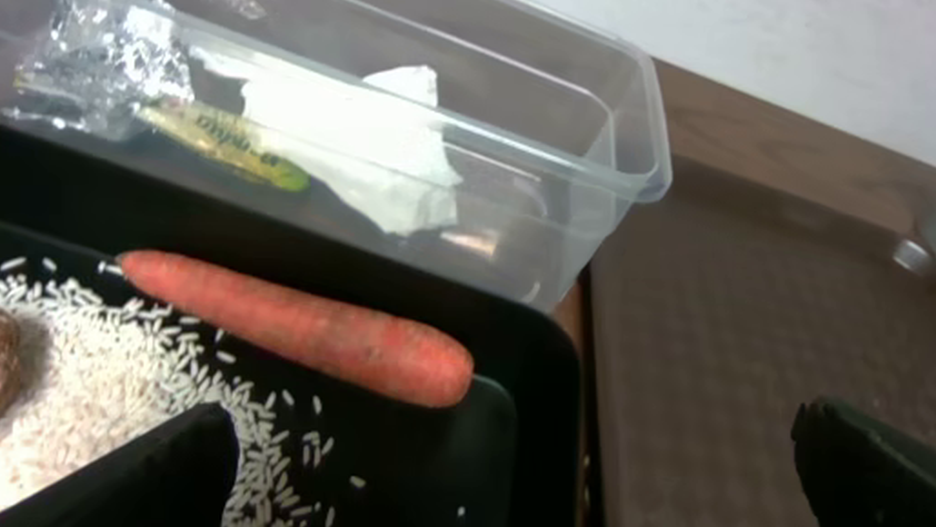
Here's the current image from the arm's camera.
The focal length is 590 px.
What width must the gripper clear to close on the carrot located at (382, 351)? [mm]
That'd be about 24 mm.
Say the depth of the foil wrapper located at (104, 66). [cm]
Estimated at 20.7 cm.
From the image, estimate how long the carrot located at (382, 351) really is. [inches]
I make the carrot located at (382, 351) about 5.1 in.
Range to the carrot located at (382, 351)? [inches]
The depth is 8.4 in.
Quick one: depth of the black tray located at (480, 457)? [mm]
Approximately 221 mm.
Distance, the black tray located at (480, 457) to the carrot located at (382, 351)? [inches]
Best guess: 2.2 in.
